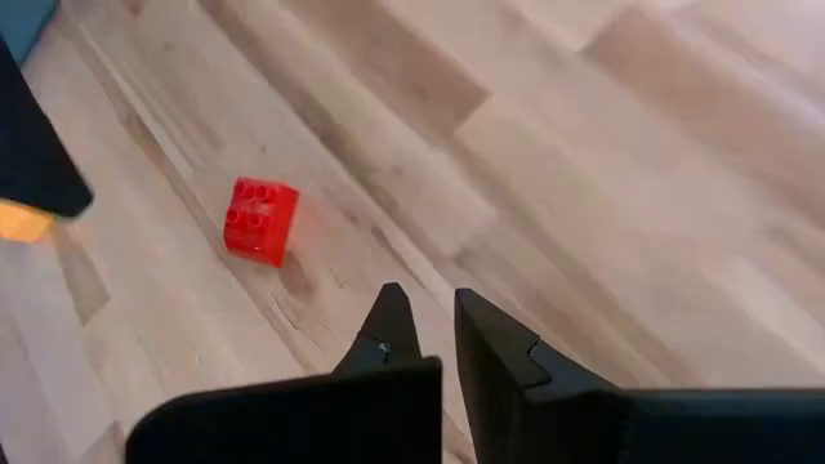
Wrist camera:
**Question:** would the small studded red plastic block @ (264, 200) be more than 3 inches across
Return a boolean.
**Answer:** false

**Question:** What's the spatial distance between the small studded red plastic block @ (264, 200) and the yellow block @ (23, 221)? No need to be exact.
**Answer:** They're about 9 inches apart.

**Question:** What's the distance from my viewpoint to the small studded red plastic block @ (264, 200)? No need to be exact.
**Answer:** Around 9 inches.

**Question:** Give me the range from the camera to the yellow block @ (23, 221). No need to be exact.
**Answer:** About 12 inches from the camera.

